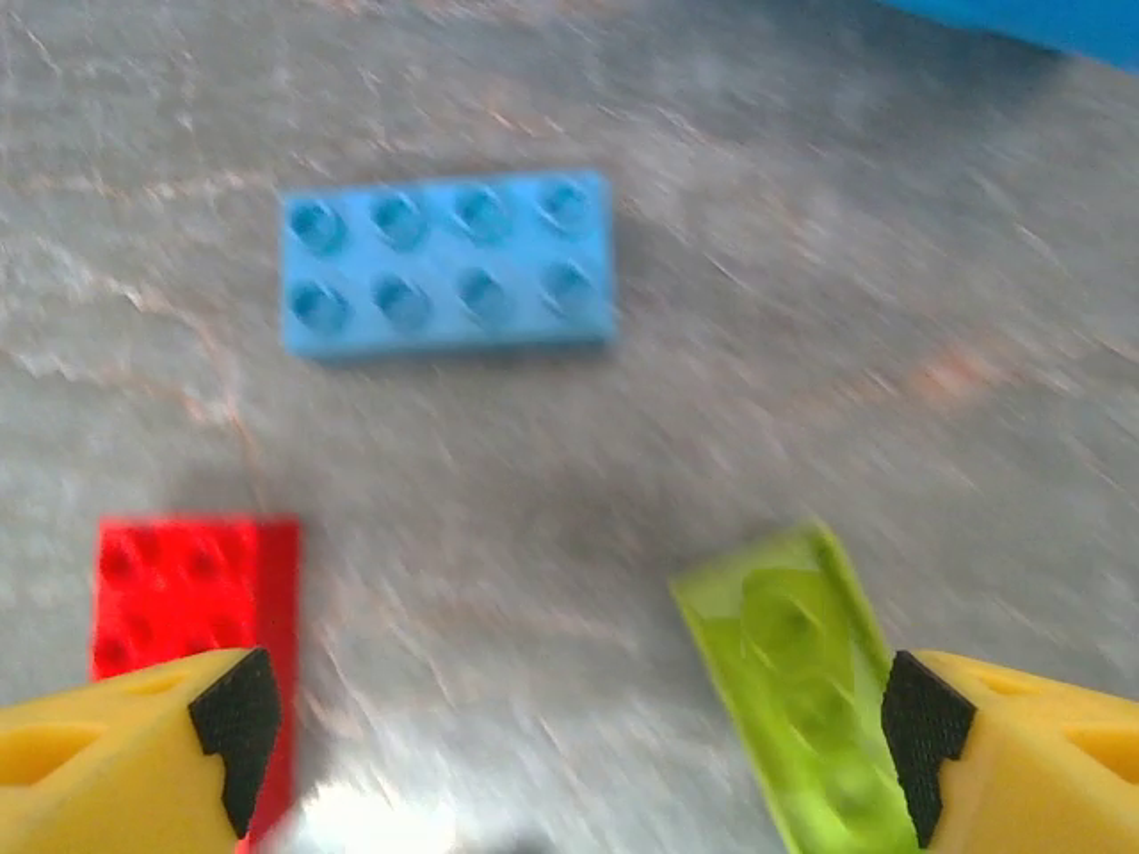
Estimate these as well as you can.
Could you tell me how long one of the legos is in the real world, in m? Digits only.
0.06
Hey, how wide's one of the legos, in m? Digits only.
0.03
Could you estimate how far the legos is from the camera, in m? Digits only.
0.13
